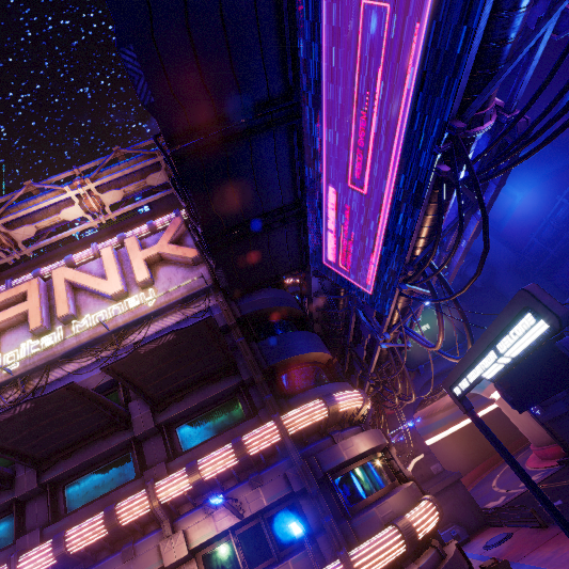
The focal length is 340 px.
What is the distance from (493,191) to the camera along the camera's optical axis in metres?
10.5

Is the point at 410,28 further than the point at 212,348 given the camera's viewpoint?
No

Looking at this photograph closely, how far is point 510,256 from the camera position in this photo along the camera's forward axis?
40167 mm

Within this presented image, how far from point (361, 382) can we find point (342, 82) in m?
19.9

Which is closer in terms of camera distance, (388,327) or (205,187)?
(205,187)

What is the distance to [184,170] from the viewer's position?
1079 cm

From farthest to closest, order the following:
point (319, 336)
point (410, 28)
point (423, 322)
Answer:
1. point (423, 322)
2. point (319, 336)
3. point (410, 28)

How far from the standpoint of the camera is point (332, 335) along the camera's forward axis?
23.3m

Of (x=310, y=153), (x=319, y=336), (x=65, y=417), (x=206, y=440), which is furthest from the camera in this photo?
(x=319, y=336)

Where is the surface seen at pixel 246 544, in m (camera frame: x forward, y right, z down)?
(12.05, -1.41, 9.40)

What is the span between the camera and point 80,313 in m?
16.4

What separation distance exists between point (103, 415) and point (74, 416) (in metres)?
1.10

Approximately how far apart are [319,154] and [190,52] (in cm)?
457

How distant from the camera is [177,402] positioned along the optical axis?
1451 centimetres

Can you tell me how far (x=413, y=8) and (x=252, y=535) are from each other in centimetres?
1578

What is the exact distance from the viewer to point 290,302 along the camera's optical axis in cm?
1872

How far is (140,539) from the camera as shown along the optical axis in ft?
38.8

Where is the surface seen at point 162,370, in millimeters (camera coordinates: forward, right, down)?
(13027, -4787, 3396)

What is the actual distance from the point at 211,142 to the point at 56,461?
1405cm

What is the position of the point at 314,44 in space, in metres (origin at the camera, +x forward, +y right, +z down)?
(8.66, 0.71, -5.94)

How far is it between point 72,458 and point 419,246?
15904mm

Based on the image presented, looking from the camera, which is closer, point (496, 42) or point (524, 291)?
point (524, 291)

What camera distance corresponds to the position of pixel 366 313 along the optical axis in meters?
16.8
